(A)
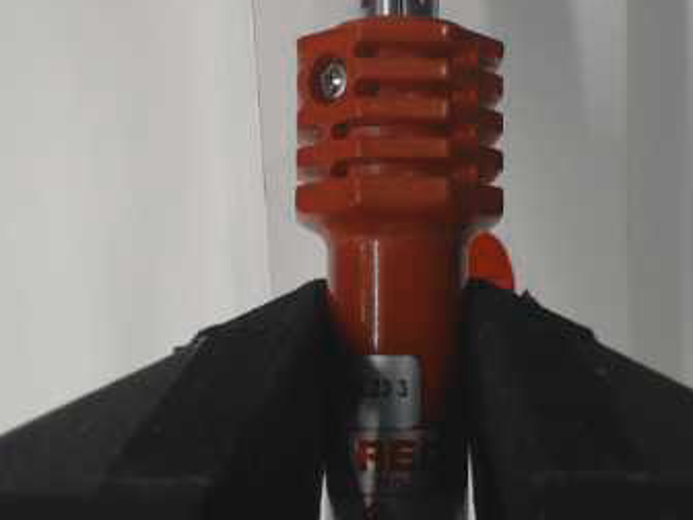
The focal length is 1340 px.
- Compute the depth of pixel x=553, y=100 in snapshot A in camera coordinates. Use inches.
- 8.0 in.
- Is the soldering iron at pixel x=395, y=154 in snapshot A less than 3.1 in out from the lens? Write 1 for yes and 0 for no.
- 0
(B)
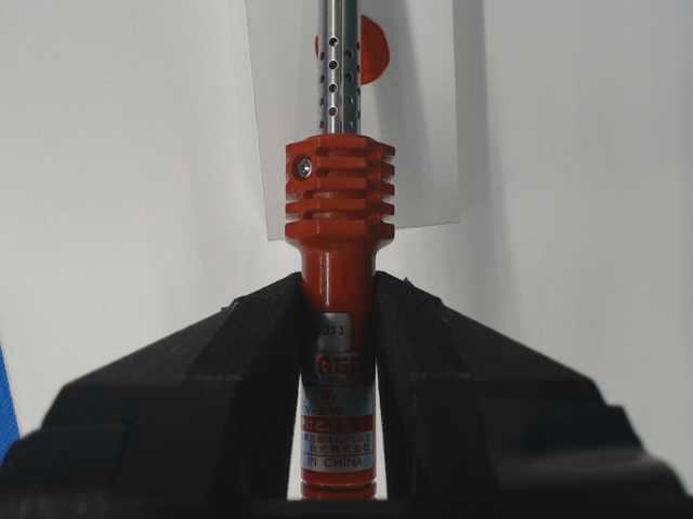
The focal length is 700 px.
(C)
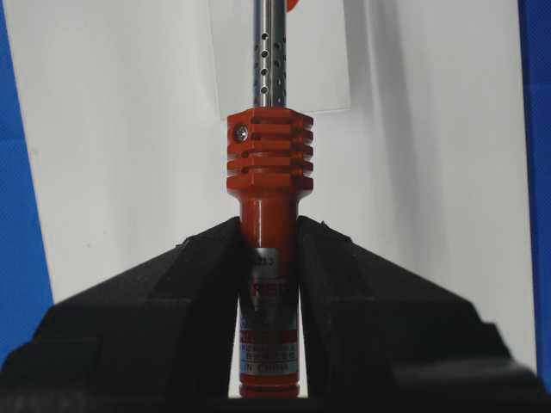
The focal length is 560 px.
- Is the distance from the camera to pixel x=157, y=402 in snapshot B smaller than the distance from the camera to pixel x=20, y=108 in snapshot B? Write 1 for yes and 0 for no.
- 1
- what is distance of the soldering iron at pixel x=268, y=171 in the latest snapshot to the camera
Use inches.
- 5.8 in.
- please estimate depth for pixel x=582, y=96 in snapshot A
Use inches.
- 8.0 in.
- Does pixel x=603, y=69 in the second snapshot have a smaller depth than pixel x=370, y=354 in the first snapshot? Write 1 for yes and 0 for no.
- 0
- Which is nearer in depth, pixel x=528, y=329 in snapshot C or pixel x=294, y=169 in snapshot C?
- Pixel x=294, y=169 in snapshot C.
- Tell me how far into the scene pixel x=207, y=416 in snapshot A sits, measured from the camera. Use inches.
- 4.0 in.
